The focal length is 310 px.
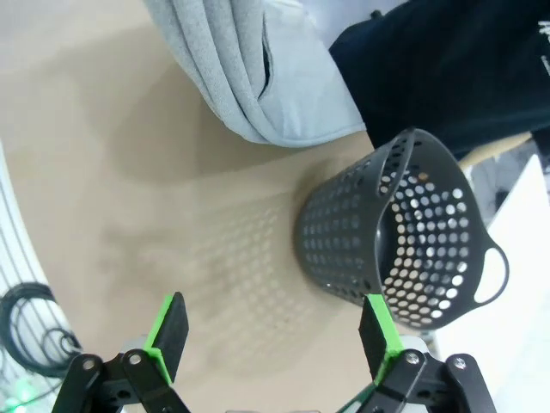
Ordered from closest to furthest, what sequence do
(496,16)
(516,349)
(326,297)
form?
1. (496,16)
2. (326,297)
3. (516,349)

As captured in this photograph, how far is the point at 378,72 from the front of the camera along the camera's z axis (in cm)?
49.9

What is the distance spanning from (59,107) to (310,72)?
0.422m

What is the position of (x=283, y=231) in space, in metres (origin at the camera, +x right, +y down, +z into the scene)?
(0.013, 0.025, 0.469)

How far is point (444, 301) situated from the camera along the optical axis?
1.287ft

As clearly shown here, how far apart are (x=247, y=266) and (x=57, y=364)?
1.282ft

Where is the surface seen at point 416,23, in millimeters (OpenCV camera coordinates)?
(234, -317, 408)

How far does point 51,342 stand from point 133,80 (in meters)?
0.452

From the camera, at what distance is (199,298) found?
0.405m

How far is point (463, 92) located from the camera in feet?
1.343

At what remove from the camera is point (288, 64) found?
50.5cm

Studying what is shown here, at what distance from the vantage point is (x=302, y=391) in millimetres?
459

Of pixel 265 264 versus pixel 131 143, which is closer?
pixel 131 143

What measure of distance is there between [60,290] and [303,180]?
0.394m

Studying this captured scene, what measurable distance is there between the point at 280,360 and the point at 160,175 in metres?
0.326

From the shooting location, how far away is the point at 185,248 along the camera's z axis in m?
0.404

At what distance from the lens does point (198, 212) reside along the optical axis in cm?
41.6

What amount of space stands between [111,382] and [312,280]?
1.361 feet

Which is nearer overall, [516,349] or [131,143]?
[131,143]

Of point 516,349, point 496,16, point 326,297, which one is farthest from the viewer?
point 516,349

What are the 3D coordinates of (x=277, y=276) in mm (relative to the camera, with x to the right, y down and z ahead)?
(4, 91, 457)

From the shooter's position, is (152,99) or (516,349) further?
(516,349)

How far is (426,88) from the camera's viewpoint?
0.447 metres
